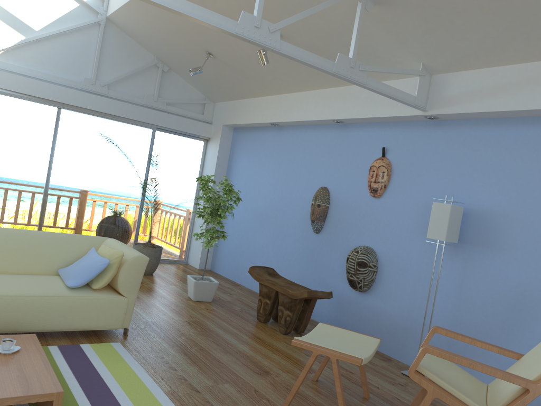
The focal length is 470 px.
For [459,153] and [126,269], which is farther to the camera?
[459,153]

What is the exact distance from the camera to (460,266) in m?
3.87

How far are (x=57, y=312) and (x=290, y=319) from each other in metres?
2.03

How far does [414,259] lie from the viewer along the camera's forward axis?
4.23 meters

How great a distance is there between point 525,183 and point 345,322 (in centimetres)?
221

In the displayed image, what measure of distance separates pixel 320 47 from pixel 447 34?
1.31m

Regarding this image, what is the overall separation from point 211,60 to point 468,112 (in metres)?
3.36

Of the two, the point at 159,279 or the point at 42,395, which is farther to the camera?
the point at 159,279

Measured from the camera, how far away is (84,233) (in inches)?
252

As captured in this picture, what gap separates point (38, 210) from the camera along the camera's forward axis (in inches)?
238

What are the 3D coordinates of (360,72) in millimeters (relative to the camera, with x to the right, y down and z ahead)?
(692, -1004, 3598)

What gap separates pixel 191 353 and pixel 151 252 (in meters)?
2.63

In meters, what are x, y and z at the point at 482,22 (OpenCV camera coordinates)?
(1.48, -1.26, 3.28)

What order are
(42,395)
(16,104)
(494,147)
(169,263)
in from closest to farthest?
(42,395), (494,147), (16,104), (169,263)

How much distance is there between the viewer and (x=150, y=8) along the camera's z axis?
5416 millimetres

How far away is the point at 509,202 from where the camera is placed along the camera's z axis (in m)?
3.61

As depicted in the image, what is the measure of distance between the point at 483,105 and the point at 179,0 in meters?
2.43

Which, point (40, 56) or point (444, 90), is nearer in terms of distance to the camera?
point (444, 90)

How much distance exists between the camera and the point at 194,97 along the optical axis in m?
7.14

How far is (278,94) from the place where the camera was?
5948mm

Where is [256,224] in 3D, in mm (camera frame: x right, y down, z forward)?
(-189, 296, 6326)

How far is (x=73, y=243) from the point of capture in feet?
13.2

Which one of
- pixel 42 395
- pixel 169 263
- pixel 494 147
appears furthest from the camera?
pixel 169 263
